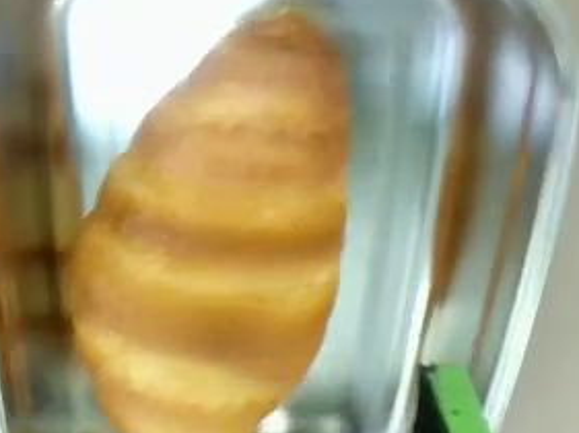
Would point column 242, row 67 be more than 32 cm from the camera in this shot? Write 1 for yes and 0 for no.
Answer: 0
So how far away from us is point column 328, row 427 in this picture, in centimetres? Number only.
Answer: 22.4
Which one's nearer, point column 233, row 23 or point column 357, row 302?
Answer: point column 233, row 23
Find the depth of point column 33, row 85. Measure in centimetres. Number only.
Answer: 17.4
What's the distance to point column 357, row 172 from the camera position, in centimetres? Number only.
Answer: 19.1
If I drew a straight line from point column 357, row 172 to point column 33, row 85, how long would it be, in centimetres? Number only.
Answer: 8.4
